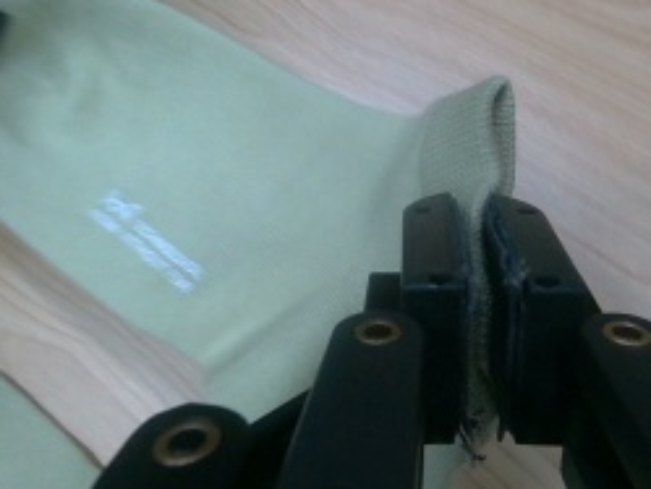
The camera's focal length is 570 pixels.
Comparing the surface at column 618, row 254 with the surface at column 283, row 90, the nearer to the camera is the surface at column 618, row 254.
Comparing the surface at column 445, row 145 with the surface at column 1, row 77, the nearer to the camera is the surface at column 445, row 145.
Comparing the surface at column 312, row 294 with the surface at column 518, row 424, the nearer to the camera is the surface at column 518, row 424.
The distance from the camera to the surface at column 445, row 260 is 82 mm.
The vector from the surface at column 1, row 77 to the surface at column 312, row 294 has a length of 115 mm.
